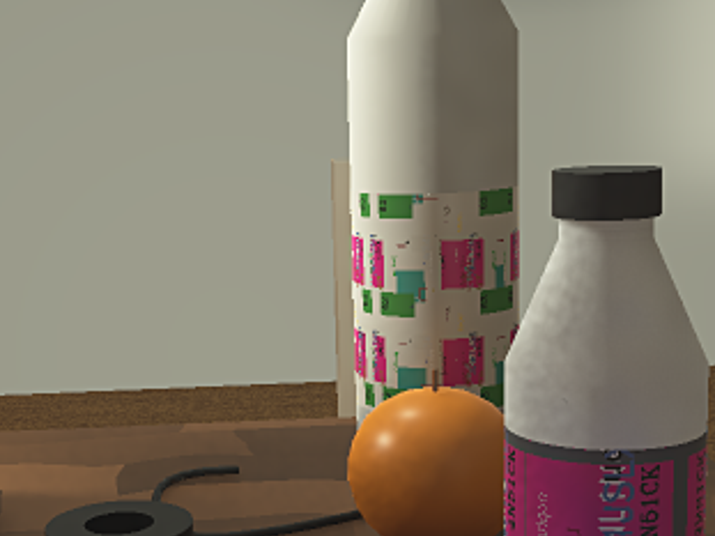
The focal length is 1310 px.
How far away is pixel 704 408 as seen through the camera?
37.7cm

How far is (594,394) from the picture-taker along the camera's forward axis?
36.3 centimetres

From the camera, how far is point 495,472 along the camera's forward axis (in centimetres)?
56.8

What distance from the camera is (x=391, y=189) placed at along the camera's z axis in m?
0.669

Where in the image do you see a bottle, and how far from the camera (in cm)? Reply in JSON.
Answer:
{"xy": [433, 162], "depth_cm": 66.1}

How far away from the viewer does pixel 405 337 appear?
0.677m

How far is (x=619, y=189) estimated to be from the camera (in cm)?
36.8

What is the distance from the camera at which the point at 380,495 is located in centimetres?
57.0
